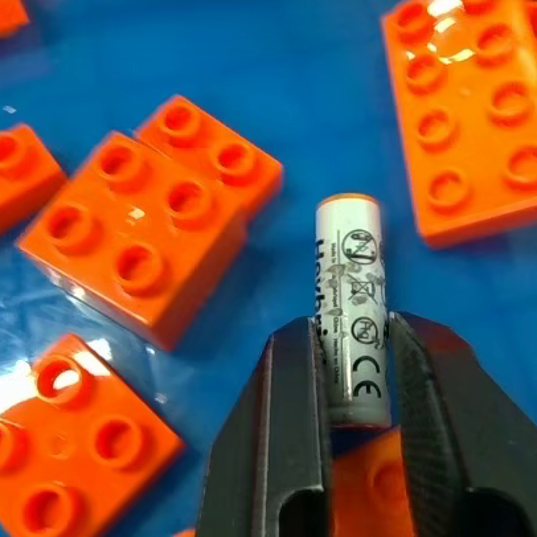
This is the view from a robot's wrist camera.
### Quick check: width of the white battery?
1.3 cm

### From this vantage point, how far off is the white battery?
10.0 cm

